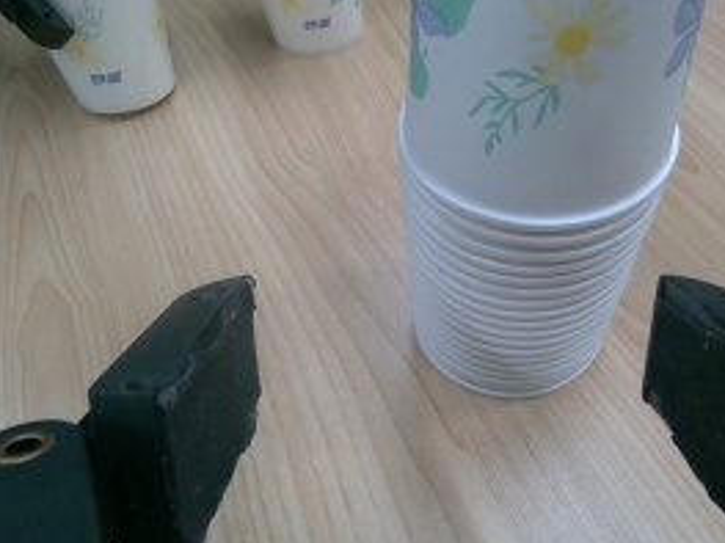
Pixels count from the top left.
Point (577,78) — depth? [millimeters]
110mm.

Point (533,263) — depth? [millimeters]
147mm.

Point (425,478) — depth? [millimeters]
197mm.

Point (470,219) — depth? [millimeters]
142mm.

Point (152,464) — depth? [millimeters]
68mm.

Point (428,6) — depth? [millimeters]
117mm.

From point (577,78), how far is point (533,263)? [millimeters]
50mm.

